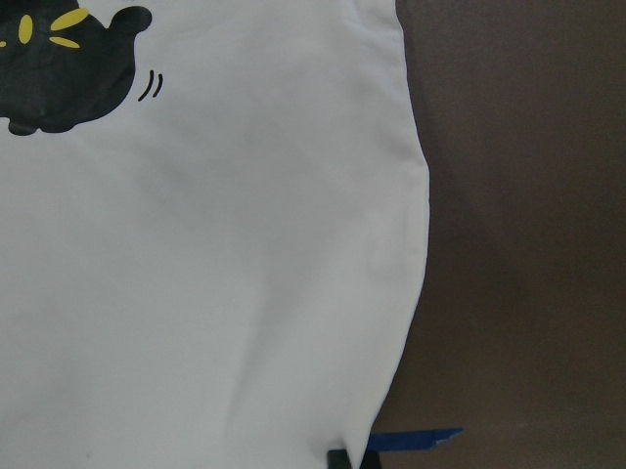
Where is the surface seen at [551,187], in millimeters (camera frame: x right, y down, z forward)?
(129, -25, 245)

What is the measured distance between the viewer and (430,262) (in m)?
0.252

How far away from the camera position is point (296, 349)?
0.807 ft

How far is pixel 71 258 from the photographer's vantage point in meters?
0.286

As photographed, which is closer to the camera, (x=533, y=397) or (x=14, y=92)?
(x=533, y=397)

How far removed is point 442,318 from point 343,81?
14.7cm

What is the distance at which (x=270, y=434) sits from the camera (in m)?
0.238

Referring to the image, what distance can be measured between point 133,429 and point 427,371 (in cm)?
17.2

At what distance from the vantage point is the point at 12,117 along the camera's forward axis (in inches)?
11.78

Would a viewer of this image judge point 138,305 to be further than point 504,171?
Yes

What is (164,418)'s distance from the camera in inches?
10.23

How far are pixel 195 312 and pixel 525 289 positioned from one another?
0.187m

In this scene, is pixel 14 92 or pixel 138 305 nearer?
pixel 138 305

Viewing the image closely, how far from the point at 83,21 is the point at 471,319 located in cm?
30.6

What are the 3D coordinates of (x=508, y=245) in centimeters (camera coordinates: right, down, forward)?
(10.6, 0.7, 24.7)

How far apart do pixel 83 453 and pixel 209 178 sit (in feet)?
0.587

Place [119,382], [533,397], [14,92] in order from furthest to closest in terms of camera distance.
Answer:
[14,92] → [119,382] → [533,397]

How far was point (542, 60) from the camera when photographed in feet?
0.824

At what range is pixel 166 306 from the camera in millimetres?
272

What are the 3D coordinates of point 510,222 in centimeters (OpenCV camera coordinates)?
(10.7, -0.6, 24.7)

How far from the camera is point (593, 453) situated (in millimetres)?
232

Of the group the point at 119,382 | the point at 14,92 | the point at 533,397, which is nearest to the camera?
the point at 533,397
